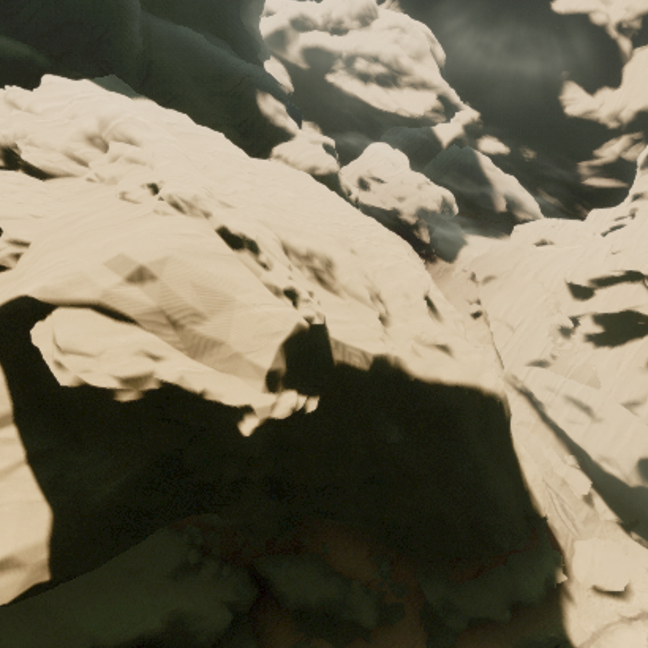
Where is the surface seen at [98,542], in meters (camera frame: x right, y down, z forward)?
(-5.36, 5.17, 12.49)

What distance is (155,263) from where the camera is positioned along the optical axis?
14.7 meters

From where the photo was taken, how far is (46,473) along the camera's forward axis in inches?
482

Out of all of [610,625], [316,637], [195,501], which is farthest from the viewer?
[610,625]

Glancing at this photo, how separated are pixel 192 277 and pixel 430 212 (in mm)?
50602

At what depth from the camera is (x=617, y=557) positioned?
32.0 m

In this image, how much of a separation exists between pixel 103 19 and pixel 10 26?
5831 millimetres

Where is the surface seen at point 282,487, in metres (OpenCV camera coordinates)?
(-1.57, 6.10, 19.52)

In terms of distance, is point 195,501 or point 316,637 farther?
point 316,637

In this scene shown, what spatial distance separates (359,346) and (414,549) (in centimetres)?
1167

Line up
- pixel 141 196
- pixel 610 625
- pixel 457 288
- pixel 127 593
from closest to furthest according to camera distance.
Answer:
1. pixel 141 196
2. pixel 127 593
3. pixel 610 625
4. pixel 457 288

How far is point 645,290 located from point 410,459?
2869 cm

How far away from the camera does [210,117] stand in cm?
4152

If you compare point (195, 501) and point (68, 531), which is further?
point (195, 501)

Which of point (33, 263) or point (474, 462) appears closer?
point (33, 263)

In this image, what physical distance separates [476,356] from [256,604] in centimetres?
1614

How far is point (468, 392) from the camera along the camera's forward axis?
2436cm

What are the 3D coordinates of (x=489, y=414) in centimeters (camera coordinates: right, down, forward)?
(828, 447, 2554)

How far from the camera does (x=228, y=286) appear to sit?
16.1 metres

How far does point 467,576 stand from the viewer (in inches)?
1038

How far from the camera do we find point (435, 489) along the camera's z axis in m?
23.3

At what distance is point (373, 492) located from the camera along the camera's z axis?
22.6 metres

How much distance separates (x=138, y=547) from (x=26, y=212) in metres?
14.9
